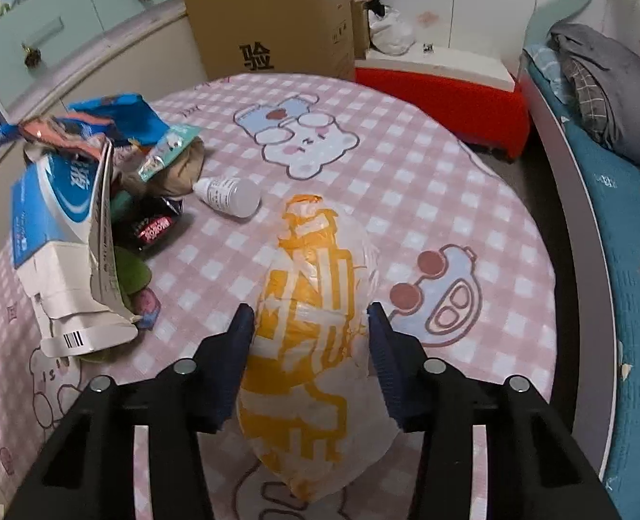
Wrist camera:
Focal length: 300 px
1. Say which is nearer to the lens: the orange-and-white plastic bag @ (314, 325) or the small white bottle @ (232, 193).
orange-and-white plastic bag
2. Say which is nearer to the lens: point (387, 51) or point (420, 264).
point (420, 264)
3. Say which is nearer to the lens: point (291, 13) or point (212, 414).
point (212, 414)
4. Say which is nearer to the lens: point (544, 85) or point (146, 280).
point (146, 280)
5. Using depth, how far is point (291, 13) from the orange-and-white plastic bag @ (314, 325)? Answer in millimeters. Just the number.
837
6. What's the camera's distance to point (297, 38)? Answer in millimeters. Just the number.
660
